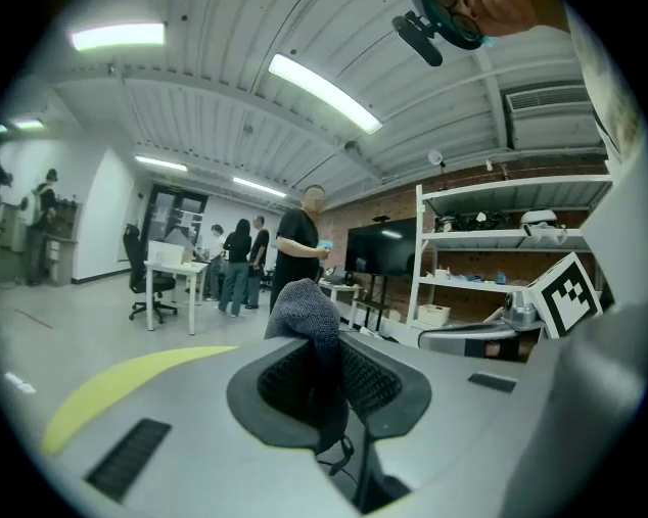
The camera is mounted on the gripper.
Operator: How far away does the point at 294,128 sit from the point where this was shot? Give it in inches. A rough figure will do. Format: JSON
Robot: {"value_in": 66}
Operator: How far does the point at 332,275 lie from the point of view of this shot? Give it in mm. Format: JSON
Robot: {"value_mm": 2920}
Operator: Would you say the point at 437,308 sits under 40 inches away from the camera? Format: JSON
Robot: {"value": false}
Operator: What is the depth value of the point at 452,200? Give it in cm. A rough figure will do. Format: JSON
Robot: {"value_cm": 133}
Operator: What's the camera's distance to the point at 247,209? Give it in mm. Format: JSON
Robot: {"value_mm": 4721}
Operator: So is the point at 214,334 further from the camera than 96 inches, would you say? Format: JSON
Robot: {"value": false}
